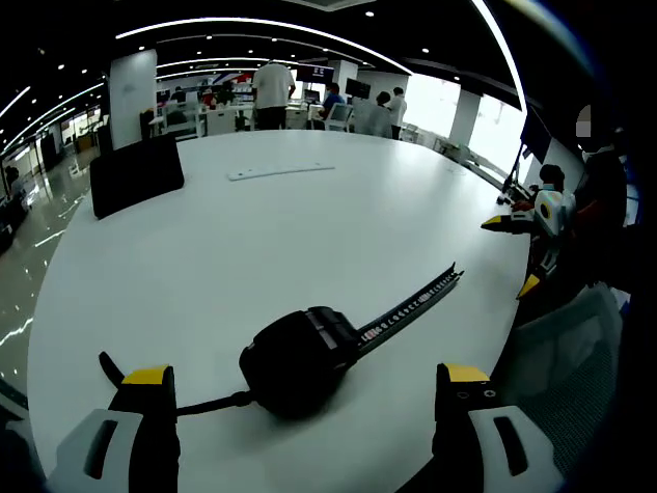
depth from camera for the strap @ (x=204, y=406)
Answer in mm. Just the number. 128
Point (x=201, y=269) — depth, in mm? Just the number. 243
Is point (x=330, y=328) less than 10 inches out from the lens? Yes
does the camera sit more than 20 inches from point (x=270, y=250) No
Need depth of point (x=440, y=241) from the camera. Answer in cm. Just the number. 37.6
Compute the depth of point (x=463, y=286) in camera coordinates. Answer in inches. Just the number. 11.5
